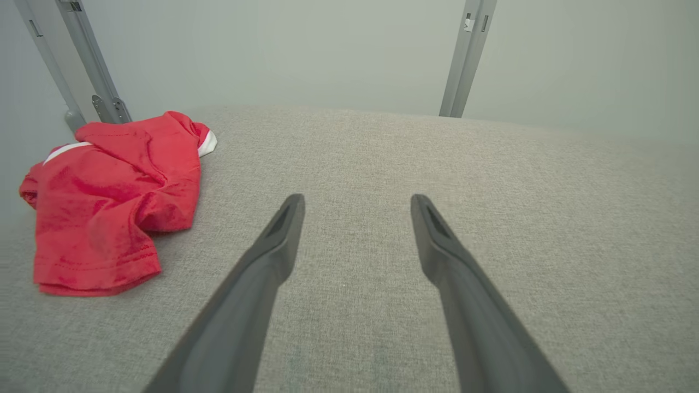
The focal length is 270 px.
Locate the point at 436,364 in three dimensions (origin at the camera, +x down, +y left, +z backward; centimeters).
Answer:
(10.4, -5.1, -15.3)

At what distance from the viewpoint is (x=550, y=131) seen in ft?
1.365

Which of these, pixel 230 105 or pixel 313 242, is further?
pixel 230 105

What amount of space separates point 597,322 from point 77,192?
15.53 inches

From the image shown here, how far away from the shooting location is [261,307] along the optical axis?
68 mm

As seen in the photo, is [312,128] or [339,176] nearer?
[339,176]

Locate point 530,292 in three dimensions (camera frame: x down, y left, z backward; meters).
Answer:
(0.075, -0.129, -0.185)

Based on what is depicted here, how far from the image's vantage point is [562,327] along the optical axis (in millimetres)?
168

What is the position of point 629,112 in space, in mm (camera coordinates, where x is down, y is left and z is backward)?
(-210, -785, -707)

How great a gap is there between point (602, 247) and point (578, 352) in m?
0.105

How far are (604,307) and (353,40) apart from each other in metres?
0.679

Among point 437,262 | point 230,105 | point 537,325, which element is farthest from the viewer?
point 230,105

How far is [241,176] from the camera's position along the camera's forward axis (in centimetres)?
27.4

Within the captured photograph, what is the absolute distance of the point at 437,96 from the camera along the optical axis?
2.377 ft

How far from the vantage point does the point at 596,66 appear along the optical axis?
65.0 cm

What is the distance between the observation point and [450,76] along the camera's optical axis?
0.692 meters

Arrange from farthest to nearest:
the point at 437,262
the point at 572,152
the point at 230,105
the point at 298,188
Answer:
the point at 230,105, the point at 572,152, the point at 298,188, the point at 437,262

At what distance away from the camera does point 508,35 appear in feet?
2.072

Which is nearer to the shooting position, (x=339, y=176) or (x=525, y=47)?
(x=339, y=176)

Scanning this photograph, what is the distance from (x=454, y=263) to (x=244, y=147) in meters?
0.301

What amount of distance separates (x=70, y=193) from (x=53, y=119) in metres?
0.707

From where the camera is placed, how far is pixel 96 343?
0.154m

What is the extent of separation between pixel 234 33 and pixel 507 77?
713 mm
